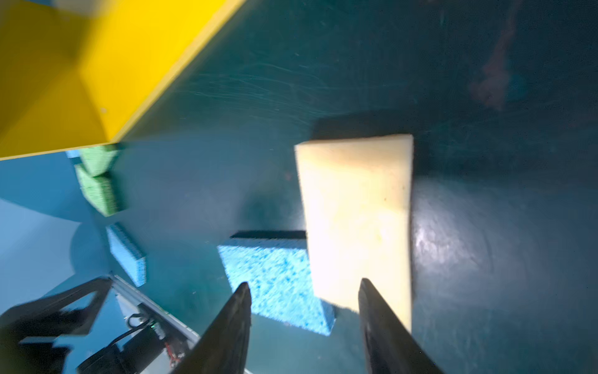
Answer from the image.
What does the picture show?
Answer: A gripper's dark fingers are over a dark tabletop with a pale, flat sponge-like block and a blue one.
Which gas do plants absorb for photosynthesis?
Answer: Carbon dioxide
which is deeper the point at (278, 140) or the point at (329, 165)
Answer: point at (278, 140)
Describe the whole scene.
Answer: A dark, shiny tabletop holds a cream-coloured flat block leaning over a speckled blue one, with two dark gripper fingers just below them. A yellow bin-like object fills the upper left corner, with small green and blue blocks near it. Black equipment and a cable are visible at the lower left.
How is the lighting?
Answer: Bright light washes out the pale block and reflects off the dark surface.
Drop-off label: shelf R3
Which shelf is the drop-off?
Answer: The drop-off is shelf R3.
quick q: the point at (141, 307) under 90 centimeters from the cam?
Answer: yes
